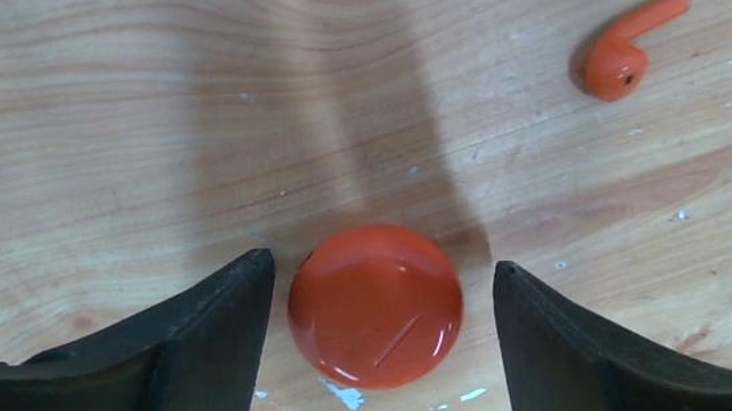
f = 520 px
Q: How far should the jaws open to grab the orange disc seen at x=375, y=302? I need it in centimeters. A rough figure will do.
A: 5 cm
